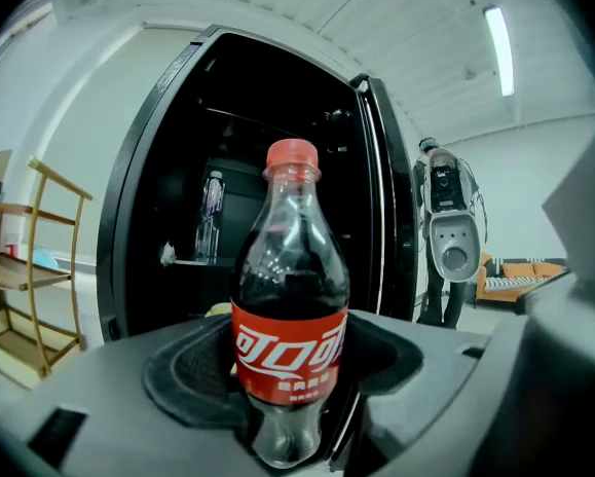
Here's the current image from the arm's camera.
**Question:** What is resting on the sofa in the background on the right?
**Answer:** Orange cushions

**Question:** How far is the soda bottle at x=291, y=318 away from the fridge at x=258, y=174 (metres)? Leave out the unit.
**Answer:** 0.493

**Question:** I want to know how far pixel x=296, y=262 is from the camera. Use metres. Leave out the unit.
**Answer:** 0.062

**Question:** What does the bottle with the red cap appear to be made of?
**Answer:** Clear plastic

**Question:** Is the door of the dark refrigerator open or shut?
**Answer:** The refrigerator door is open.

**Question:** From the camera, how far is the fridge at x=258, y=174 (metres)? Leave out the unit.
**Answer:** 0.470

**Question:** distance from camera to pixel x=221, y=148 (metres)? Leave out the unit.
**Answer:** 0.401

